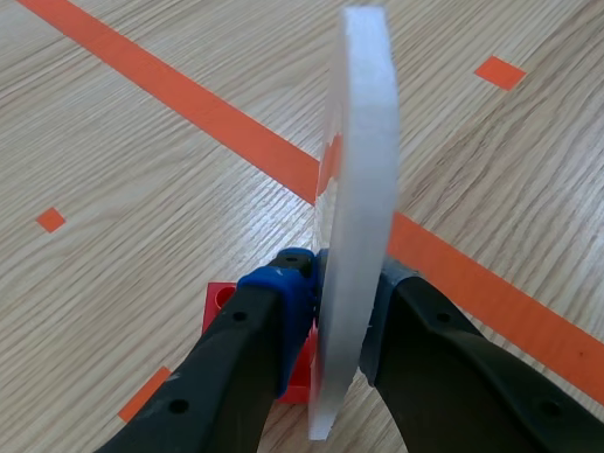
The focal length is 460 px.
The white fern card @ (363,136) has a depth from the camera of 86 mm.
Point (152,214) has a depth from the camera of 179 mm.
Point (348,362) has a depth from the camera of 112 mm.
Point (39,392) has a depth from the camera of 140 mm.
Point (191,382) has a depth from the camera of 87 mm.
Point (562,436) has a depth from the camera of 73 mm.
